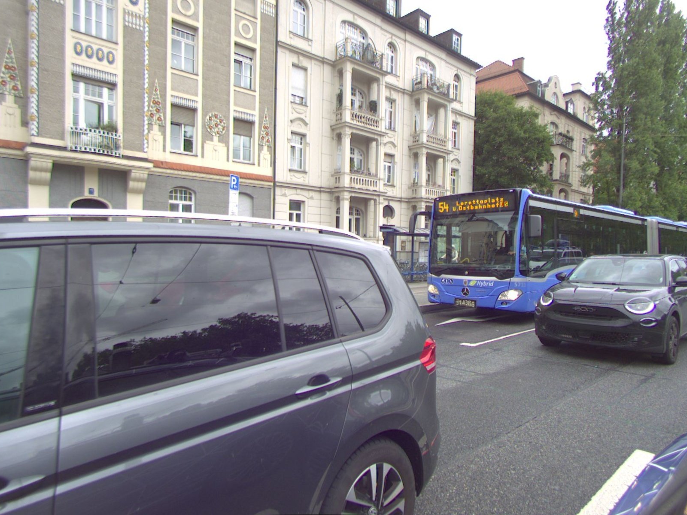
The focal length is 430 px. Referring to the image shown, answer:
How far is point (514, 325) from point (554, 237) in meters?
2.56

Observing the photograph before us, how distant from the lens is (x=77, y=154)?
15852 mm

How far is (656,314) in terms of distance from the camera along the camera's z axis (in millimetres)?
6002

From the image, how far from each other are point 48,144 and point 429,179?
25.7 m

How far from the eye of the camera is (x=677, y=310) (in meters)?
6.48

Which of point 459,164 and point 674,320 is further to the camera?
point 459,164

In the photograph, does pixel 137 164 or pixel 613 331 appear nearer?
pixel 613 331

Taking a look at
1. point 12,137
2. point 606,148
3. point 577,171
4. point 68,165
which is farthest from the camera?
point 577,171

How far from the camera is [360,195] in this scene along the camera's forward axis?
87.1 ft

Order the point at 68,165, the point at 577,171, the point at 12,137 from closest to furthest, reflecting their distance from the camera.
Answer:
1. the point at 12,137
2. the point at 68,165
3. the point at 577,171

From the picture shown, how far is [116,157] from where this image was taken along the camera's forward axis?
1685cm

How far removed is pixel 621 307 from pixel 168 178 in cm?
1842

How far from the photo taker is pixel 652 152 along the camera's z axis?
4206 cm

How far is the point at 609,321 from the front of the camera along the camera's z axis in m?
6.17

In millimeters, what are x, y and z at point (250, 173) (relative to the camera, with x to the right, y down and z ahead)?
(-4935, -4306, 22320)

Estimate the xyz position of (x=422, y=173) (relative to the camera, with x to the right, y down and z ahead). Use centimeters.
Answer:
(555, -576, 3066)

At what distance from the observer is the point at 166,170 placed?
63.0ft

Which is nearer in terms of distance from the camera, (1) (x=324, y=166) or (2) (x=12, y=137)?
(2) (x=12, y=137)

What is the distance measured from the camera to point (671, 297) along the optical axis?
6.05 metres

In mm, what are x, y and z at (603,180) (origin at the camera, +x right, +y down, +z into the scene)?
(24338, -7041, 41482)

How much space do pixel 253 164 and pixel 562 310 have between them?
1859 cm

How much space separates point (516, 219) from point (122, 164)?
1535 centimetres

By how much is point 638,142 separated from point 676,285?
124 feet
